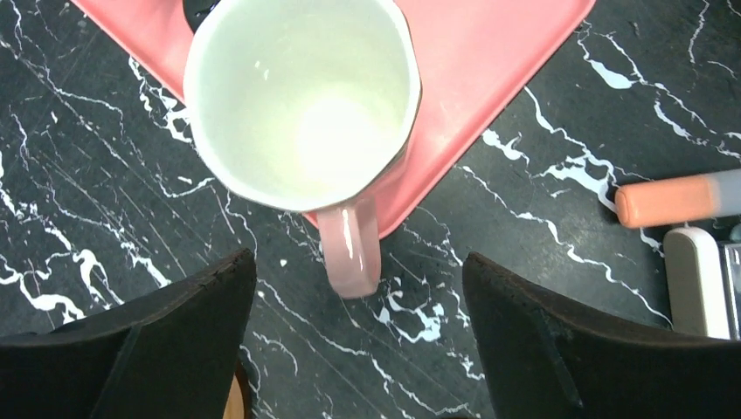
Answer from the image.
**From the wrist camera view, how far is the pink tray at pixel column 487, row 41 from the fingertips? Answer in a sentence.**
The gap between the jaw tips and the pink tray is about 0.158 m.

